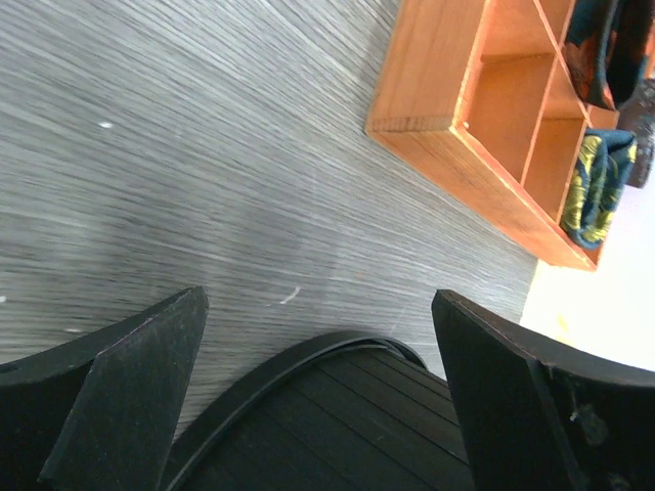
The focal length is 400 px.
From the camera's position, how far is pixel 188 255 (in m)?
0.145

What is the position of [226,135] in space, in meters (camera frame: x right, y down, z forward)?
(-0.035, -0.042, 0.146)

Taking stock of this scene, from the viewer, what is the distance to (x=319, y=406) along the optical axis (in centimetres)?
15.8

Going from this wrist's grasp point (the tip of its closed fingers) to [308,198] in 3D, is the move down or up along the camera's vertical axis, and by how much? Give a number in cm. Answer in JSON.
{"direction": "up", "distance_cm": 4.1}

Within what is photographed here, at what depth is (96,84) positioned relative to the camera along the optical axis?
0.115 m

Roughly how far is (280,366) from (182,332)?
58 millimetres

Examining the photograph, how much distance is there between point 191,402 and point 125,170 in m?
0.092

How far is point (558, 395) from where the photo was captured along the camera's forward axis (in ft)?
0.233

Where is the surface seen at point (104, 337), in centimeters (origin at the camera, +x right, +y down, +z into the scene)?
(-5.3, 2.1, 9.7)

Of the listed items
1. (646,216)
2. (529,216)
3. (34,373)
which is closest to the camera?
(34,373)

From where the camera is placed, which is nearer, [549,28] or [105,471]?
[105,471]

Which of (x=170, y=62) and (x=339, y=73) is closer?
(x=170, y=62)

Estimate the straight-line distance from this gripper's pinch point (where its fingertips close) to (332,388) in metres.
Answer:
0.044

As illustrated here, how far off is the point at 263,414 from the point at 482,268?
23.4 centimetres

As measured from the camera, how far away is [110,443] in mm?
87

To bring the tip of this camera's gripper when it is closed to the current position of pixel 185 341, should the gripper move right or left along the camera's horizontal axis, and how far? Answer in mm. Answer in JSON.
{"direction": "left", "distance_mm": 43}

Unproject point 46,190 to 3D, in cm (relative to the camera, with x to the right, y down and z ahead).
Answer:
(-7.7, -1.7, 11.1)

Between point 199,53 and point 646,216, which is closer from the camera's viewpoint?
point 199,53

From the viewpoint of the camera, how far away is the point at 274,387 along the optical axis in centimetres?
16.8

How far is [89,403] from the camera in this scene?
3.12 inches

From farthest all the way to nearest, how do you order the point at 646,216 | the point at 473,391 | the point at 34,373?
1. the point at 646,216
2. the point at 473,391
3. the point at 34,373

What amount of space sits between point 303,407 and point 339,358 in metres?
0.035

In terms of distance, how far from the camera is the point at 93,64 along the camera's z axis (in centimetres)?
11.3

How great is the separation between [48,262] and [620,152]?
38.4 cm

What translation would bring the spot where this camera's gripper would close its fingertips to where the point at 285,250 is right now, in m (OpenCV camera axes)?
(-0.014, -0.018, 0.027)

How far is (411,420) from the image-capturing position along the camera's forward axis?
0.493 ft

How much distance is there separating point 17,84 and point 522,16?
222 mm
